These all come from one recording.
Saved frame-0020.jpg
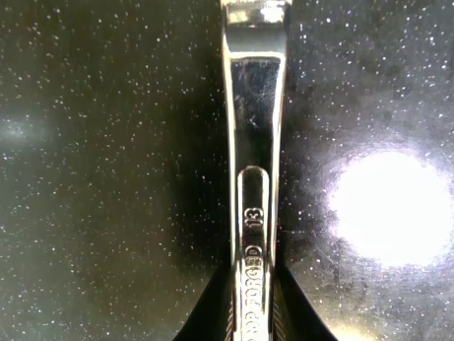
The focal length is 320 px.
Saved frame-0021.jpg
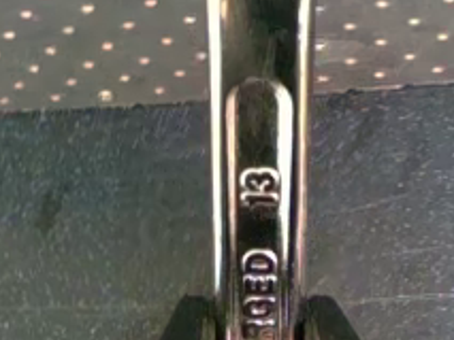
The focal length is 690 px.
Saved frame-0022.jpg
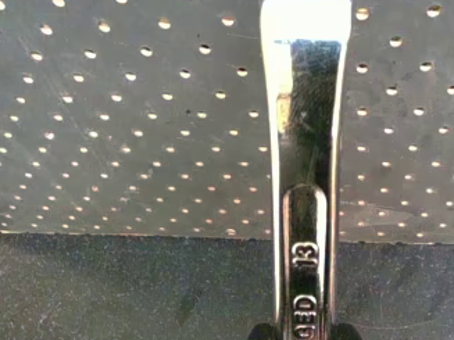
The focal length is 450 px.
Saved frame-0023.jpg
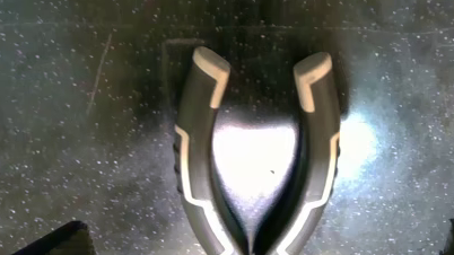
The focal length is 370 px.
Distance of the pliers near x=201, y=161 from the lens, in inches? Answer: about 4.8 in
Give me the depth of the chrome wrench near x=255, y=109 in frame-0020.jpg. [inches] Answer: about 2.8 in
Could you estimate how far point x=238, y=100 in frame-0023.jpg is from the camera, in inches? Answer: about 5.2 in
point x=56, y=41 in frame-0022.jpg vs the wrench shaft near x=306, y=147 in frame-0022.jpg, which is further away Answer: point x=56, y=41 in frame-0022.jpg
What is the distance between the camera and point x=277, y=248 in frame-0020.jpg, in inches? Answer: about 3.8 in
